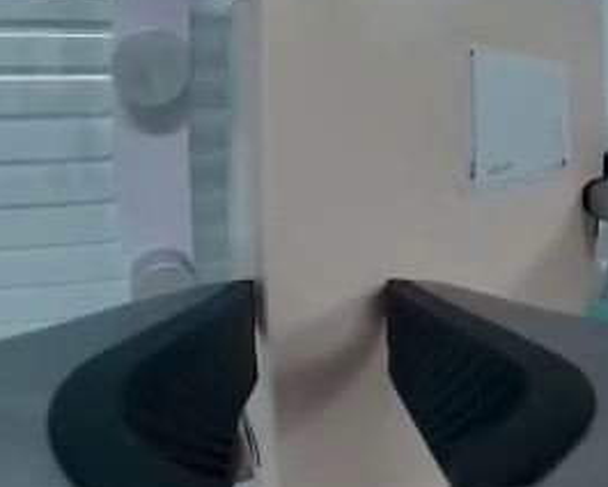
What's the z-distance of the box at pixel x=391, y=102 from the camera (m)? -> 0.09 m
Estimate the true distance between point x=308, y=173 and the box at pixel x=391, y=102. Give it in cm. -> 3 cm
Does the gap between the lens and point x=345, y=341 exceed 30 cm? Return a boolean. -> false
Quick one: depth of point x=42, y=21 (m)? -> 0.11 m
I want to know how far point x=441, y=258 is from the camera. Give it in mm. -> 120 mm
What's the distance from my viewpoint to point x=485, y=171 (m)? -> 0.11 m
